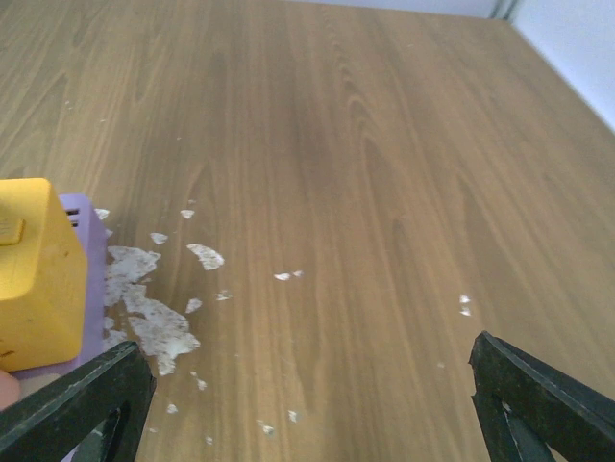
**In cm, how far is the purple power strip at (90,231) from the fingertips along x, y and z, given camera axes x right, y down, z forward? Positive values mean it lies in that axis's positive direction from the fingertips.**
[-12.7, -3.4, 12.1]

